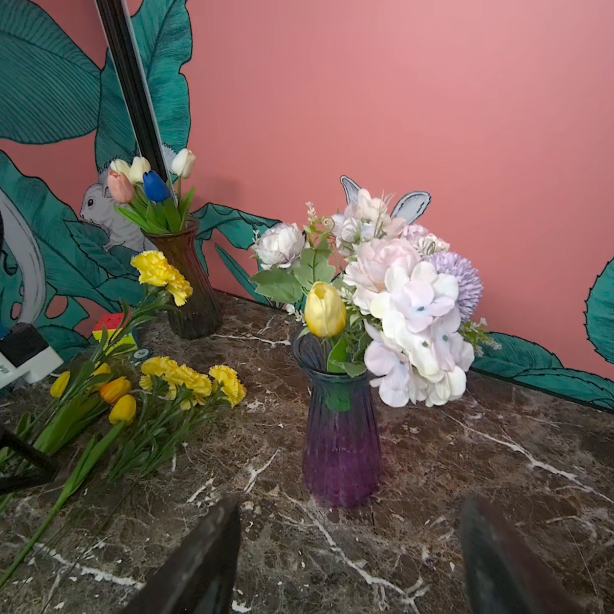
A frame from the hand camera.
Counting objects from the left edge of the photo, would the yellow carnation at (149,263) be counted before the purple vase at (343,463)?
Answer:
yes
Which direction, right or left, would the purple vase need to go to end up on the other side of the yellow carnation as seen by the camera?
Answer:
left
